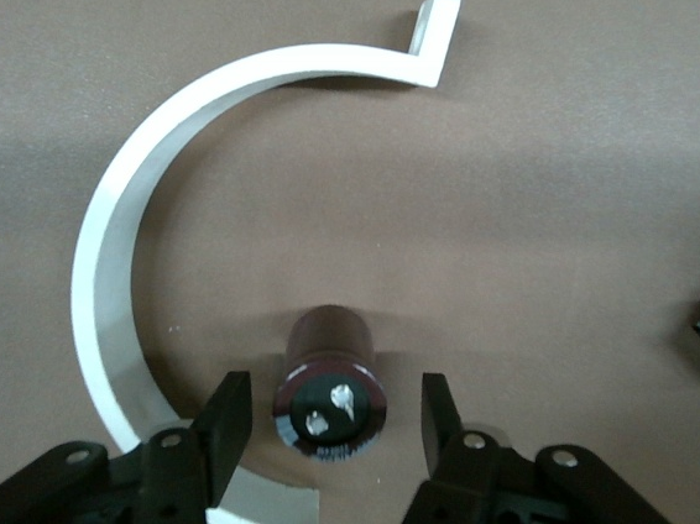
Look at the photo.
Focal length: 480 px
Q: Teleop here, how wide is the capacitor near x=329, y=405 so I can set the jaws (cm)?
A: The capacitor near x=329, y=405: about 2.7 centimetres.
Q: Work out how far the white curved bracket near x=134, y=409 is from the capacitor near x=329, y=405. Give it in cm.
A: Estimated: 6.6 centimetres.
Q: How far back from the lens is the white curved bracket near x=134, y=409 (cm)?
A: 14.7 centimetres, roughly.
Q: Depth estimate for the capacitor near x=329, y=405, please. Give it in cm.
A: Close to 12.6 centimetres.
